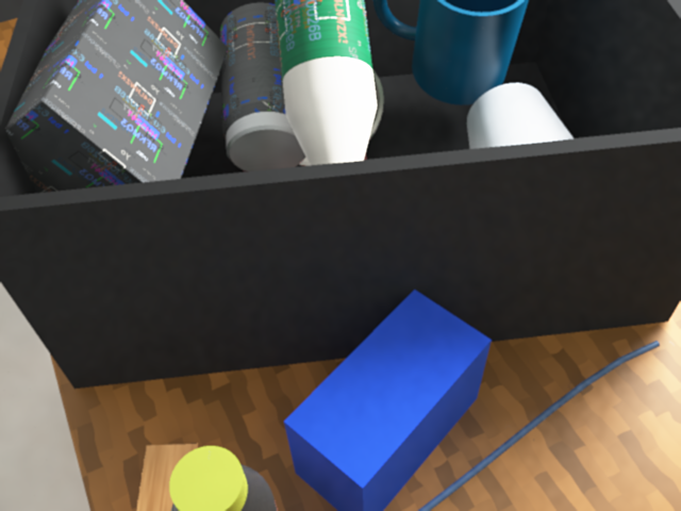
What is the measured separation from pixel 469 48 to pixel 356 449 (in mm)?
282

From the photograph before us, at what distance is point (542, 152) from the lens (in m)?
0.34

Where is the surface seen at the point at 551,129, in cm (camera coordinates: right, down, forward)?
(14.4, -8.6, 48.0)

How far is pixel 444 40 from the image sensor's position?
19.01 inches

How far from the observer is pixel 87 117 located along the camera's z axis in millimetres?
377

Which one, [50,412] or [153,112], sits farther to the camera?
[50,412]

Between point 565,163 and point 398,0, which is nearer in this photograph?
point 565,163

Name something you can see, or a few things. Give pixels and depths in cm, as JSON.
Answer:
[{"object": "jar", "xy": [255, 93], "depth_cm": 47.7}, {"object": "bottle", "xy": [327, 77], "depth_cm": 43.5}, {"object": "block", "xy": [387, 406], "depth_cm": 36.9}]

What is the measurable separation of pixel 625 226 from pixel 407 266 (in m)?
0.12

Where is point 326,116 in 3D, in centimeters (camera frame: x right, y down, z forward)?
(-0.9, -8.6, 43.6)

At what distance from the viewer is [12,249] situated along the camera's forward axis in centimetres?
35.1

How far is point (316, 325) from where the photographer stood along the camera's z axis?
1.423 ft

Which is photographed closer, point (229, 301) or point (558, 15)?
point (229, 301)

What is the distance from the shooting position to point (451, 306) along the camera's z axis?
433 mm

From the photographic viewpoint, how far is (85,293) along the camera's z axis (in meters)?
0.39

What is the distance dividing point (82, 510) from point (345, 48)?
0.91 meters

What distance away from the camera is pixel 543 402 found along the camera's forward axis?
0.44m

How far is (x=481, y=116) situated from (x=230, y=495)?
34.0 centimetres
